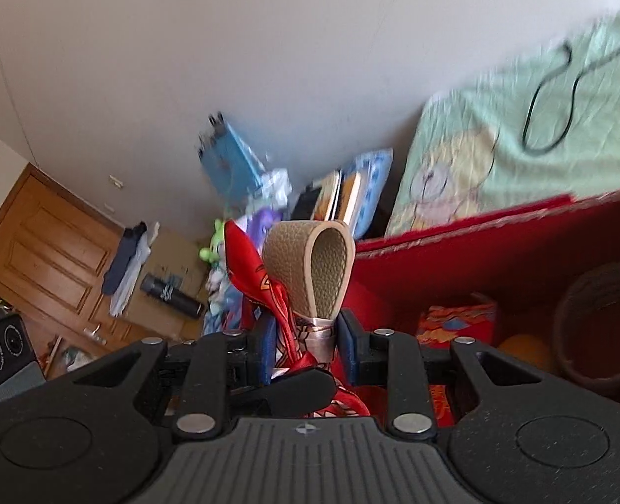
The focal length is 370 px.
**Question:** Say how far the spot at (19, 179) is from the red box at (529, 251). Use mm.
**Answer:** 2932

**Question:** What is the distance between the spot at (206, 221) and the spot at (212, 199), measured point to point (mm)?
**Answer:** 260

**Question:** Let me know the depth of the red box at (529, 251). Use mm.
**Answer:** 214

